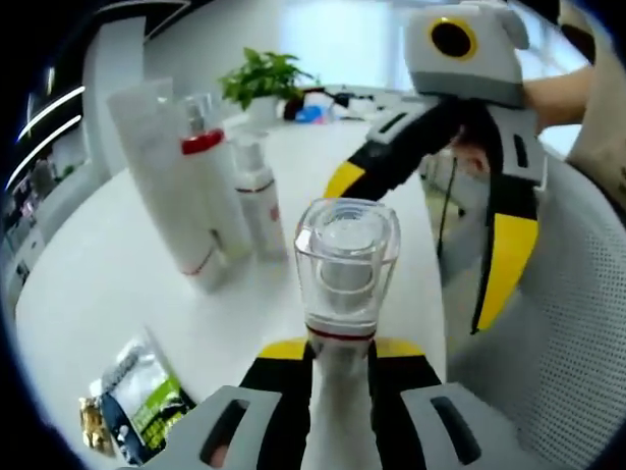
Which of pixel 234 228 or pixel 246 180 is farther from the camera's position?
pixel 234 228

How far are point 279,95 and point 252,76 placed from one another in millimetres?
147

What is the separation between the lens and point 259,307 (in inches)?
6.84

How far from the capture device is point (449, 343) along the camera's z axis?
13.2cm

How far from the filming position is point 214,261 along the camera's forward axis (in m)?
0.184

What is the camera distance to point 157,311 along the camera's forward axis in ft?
0.544

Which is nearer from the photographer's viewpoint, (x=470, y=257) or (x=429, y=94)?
(x=429, y=94)

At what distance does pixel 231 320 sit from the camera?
0.163m

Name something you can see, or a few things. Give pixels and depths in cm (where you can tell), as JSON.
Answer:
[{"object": "small white pump bottle", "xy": [257, 189], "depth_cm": 15.8}, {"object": "clear cap", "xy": [346, 260]}]

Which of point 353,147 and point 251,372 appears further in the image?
point 353,147

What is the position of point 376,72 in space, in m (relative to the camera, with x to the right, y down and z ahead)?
(0.550, -1.544, 1.557)

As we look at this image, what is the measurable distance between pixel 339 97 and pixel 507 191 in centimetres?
133.0

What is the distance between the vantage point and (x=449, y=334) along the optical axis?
0.137 m

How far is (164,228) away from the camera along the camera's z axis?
0.130 metres

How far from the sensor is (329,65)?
1.605 metres

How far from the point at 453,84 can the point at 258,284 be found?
0.219 meters

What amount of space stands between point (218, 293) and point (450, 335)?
20.9cm

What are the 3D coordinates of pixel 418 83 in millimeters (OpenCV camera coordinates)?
(67, -102, 104)
